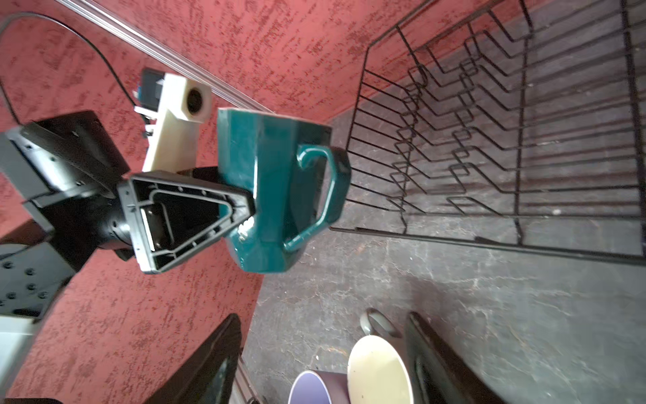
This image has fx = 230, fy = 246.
Q: Say whether the dish rack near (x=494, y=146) is left of the gripper.
A: No.
Q: Say whether the teal mug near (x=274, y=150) is left of the gripper.
A: Yes.
Q: Advance the TCP 50 cm along its approach direction: would it remain short of the dish rack?
A: No.
Q: Would the teal mug remain out ahead of the end effector after it moves 4 cm forward?
A: Yes.
Q: Find how much the teal mug is above or below the end effector axis, per the wrist camera. Answer in cm. Answer in a sentence.
A: The up/down move of the end effector in its own frame that lines it up with the teal mug is 4.7 cm up.
